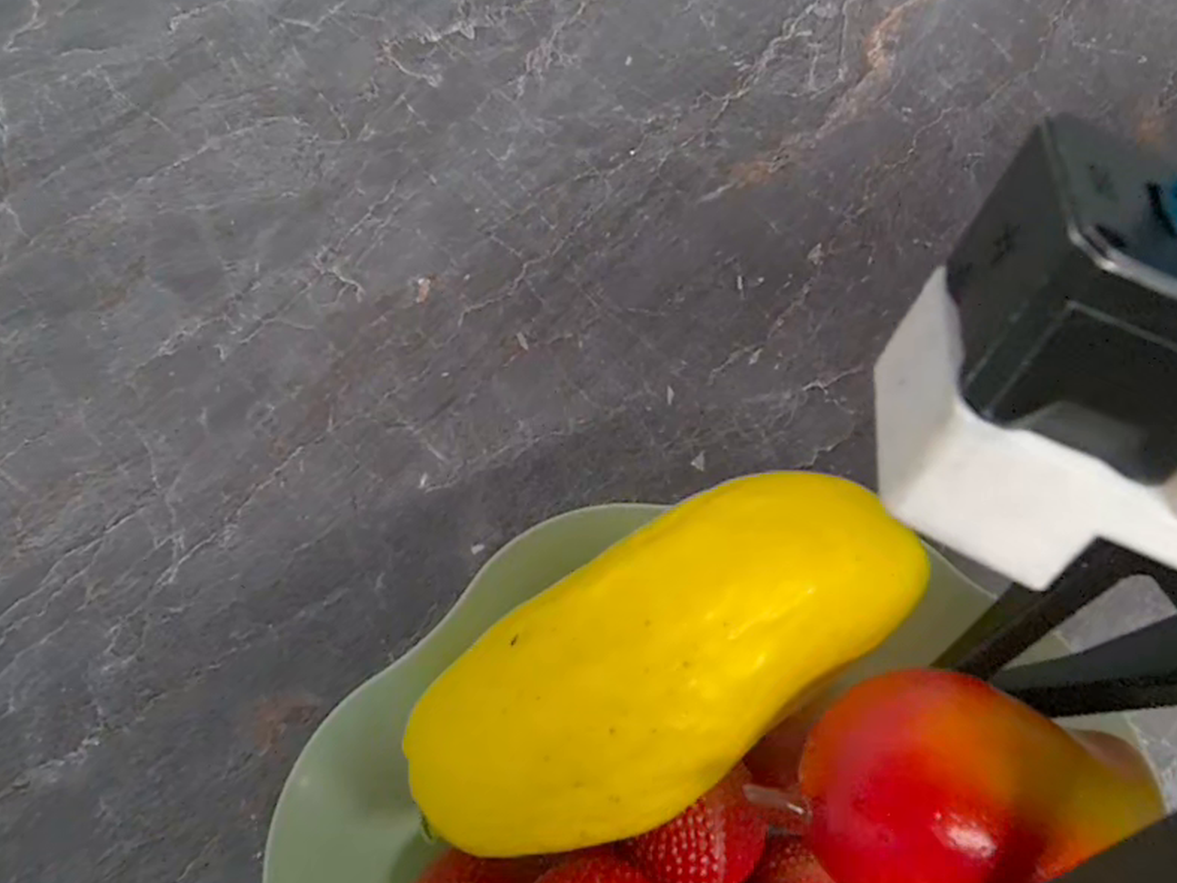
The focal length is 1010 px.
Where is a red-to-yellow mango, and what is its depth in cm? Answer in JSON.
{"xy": [930, 792], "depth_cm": 19.5}
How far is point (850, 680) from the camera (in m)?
0.268
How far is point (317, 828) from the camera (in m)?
0.231
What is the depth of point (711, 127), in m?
0.386
